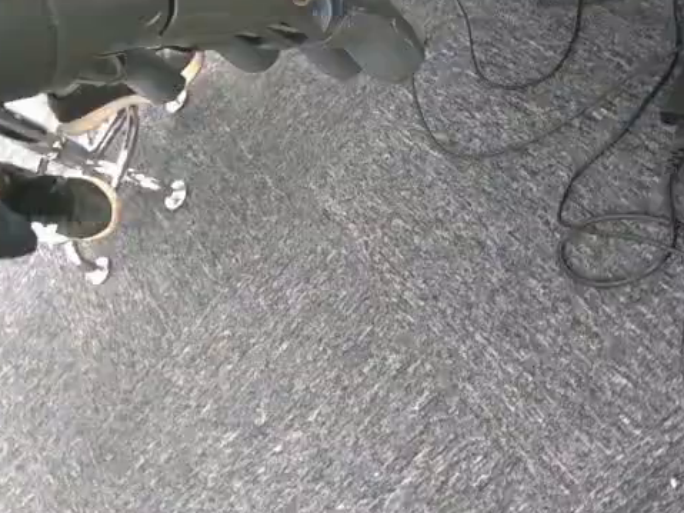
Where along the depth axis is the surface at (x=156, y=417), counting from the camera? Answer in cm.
around 88.9 centimeters
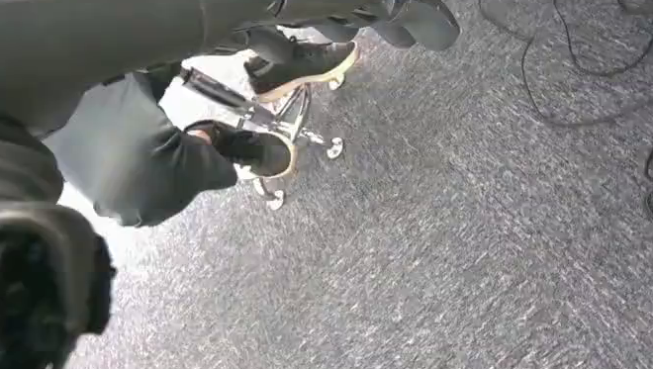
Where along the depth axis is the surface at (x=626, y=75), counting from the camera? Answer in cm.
around 59.0 centimeters
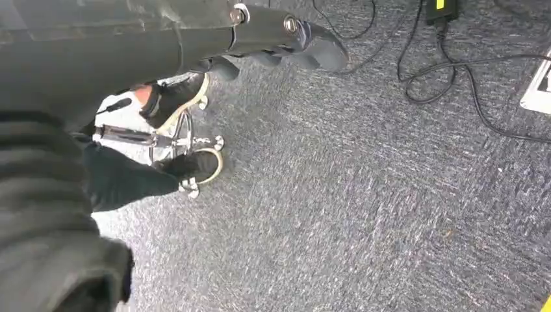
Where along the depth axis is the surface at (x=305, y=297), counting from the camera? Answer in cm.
around 70.2 centimeters
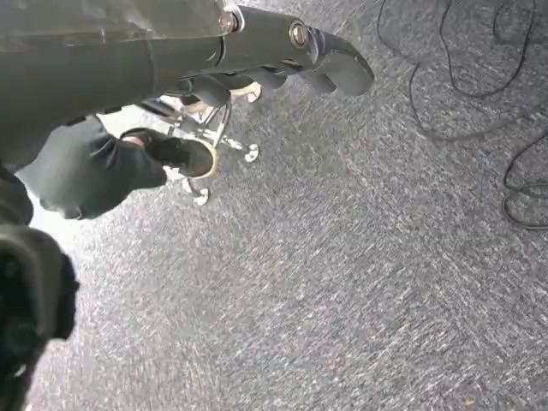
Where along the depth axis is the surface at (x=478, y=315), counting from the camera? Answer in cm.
around 53.6 centimeters
